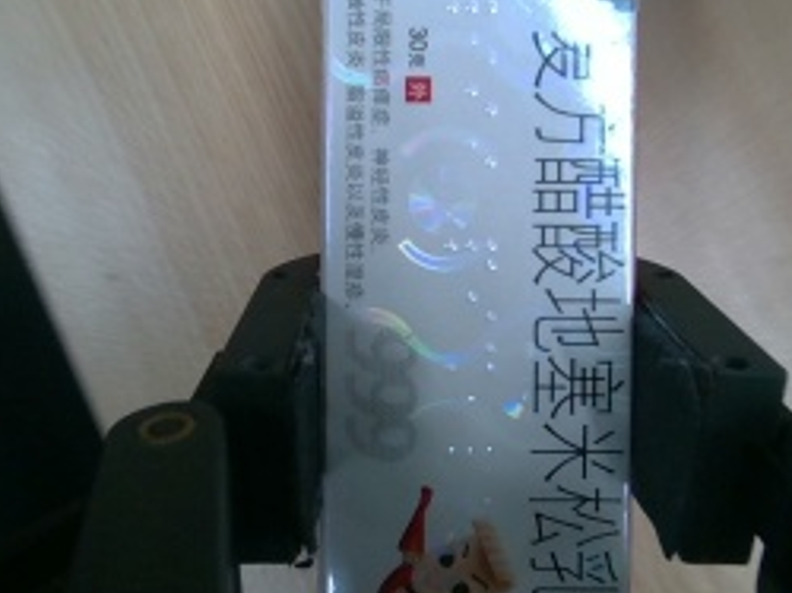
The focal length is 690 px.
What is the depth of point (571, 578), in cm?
8.2
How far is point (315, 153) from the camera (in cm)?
13.1
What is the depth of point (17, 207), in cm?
13.3
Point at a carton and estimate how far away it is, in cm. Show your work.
Pixel: (476, 283)
Edges: (320, 268), (631, 270)
Span in pixels = √((631 - 320)² + (270 - 268)²) = 311 px
Real span ≈ 3.8 cm
Depth = focal length · real span / span in pixels = 690 · 3.8 / 311 = 8.4 cm
